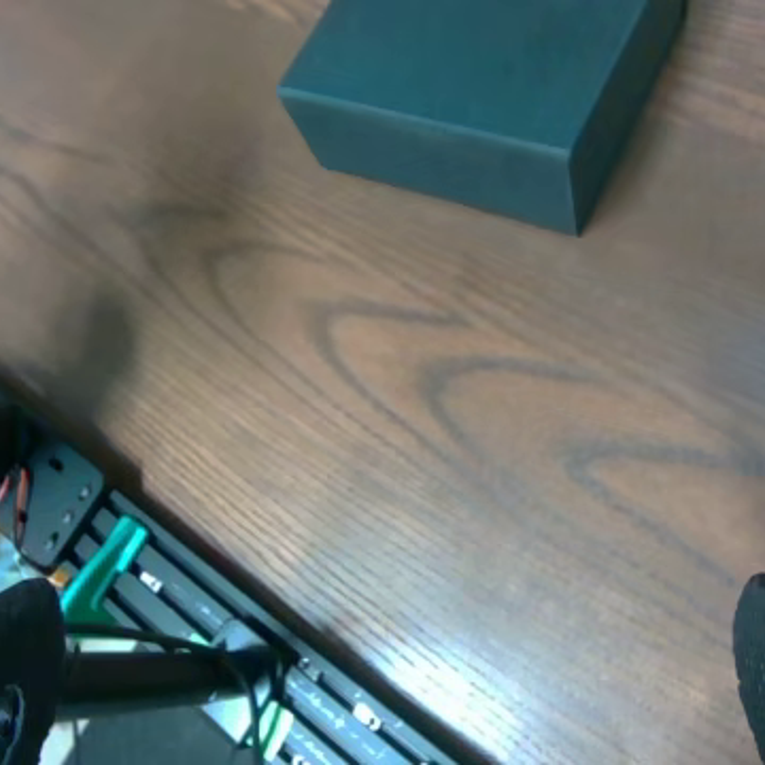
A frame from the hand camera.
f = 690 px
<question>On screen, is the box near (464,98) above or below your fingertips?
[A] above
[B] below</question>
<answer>A</answer>
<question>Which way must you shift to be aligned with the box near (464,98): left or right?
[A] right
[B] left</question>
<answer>A</answer>
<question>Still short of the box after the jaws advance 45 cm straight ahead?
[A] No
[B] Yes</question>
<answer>A</answer>
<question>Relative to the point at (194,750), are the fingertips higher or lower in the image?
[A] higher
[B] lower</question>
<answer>A</answer>
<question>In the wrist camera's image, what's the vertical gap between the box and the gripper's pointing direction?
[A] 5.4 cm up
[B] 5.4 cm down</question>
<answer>A</answer>
